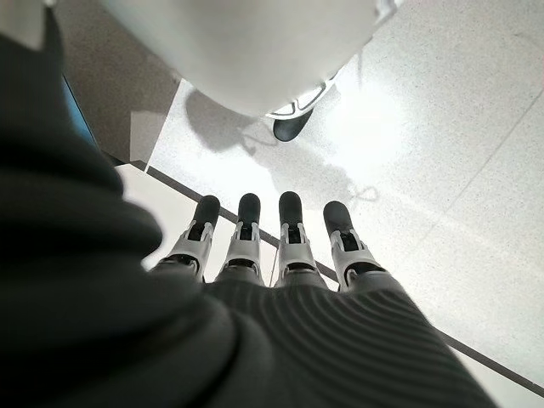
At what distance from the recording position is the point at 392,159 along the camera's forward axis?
579 mm

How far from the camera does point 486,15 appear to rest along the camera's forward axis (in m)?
0.47

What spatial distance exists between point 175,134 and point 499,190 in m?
0.77

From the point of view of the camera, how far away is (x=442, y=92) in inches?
20.63

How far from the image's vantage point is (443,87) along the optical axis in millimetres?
521

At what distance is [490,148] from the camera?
1.764 ft

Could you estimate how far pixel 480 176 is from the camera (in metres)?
0.56

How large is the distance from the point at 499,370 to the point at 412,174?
0.55m

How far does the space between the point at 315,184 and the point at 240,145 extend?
0.21 m

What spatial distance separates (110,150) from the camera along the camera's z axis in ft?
2.26

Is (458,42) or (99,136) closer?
(458,42)

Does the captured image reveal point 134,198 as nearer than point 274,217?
Yes

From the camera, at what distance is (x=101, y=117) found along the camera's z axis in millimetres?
670

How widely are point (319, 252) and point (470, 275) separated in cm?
37.2

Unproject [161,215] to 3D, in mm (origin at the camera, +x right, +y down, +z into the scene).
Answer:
(-169, 19, 487)

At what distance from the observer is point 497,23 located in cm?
47.2

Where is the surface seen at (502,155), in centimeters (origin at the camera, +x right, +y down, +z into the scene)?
(54.2, -10.7, 53.7)

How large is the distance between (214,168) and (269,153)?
0.14 m

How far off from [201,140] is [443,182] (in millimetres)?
576

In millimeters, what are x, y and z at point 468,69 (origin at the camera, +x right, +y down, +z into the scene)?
(440, -274, 504)
